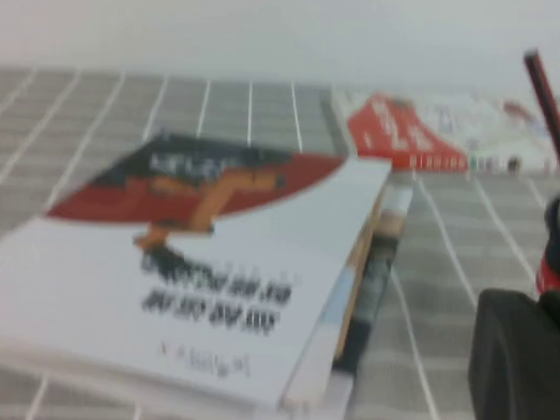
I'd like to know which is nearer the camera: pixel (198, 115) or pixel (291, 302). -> Pixel (291, 302).
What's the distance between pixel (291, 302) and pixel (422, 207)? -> Roughly 18.7 cm.
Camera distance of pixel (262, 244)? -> Roughly 41.5 cm.
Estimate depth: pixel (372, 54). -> Roughly 75.8 cm.
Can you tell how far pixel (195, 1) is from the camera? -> Roughly 72.8 cm.
